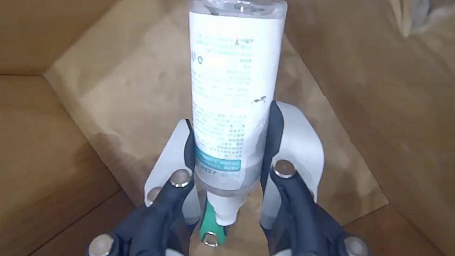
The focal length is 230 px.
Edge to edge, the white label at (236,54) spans 4 centimetres.
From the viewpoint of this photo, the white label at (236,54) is 9 centimetres away.
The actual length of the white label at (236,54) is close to 8 centimetres.
